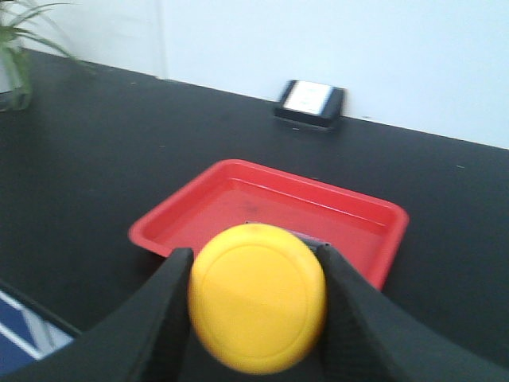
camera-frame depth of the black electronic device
Roughly 917 millimetres.
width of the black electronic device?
roughly 148 millimetres
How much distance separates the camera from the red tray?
That's 590 millimetres.
